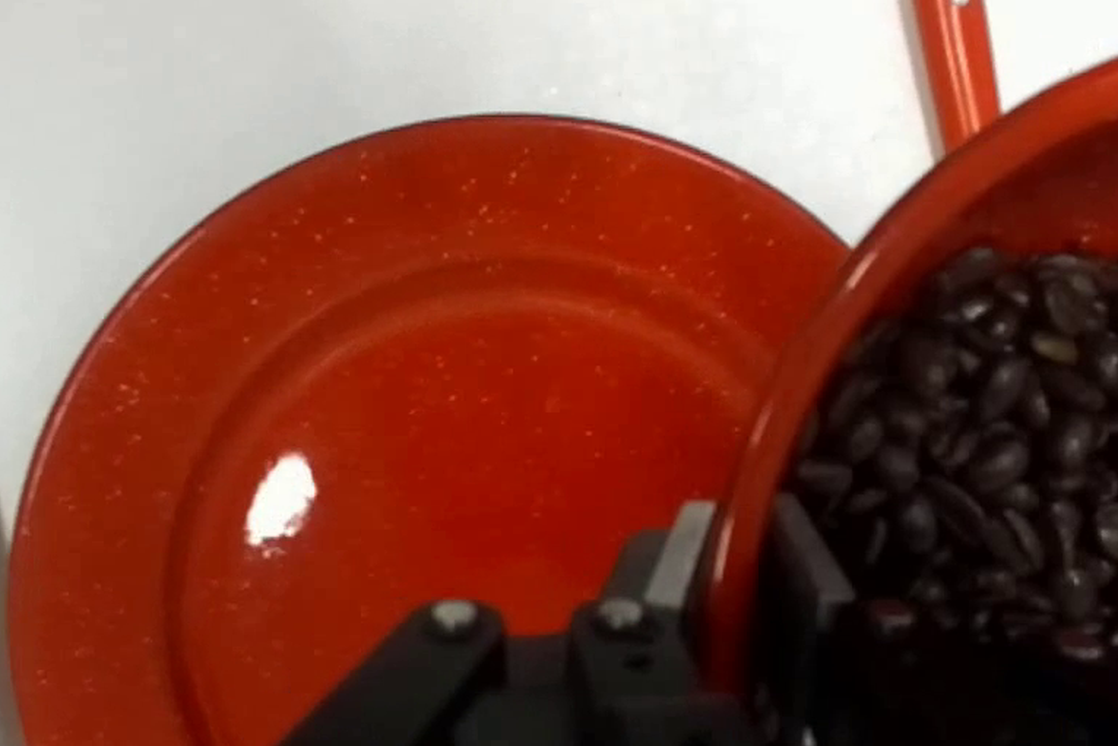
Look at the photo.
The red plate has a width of 5.0 inches.
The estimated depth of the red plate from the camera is 11.4 inches.
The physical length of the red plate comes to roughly 8.8 inches.
